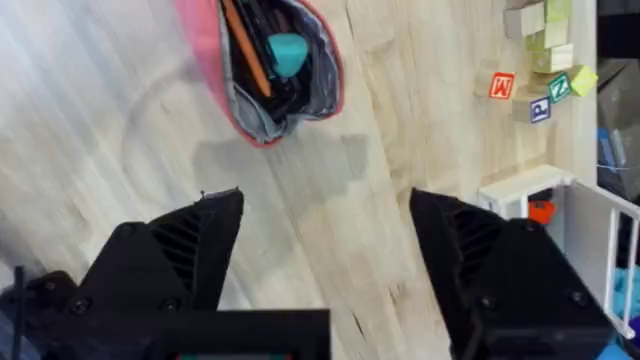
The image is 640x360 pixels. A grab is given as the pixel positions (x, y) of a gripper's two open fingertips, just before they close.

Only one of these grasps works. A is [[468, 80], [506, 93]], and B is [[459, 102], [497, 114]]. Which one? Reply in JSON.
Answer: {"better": "A", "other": "misses"}

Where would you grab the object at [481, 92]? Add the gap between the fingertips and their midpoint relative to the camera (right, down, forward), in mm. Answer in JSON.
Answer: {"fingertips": [[481, 102], [492, 65]], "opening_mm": 45, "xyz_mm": [197, -110, 444]}

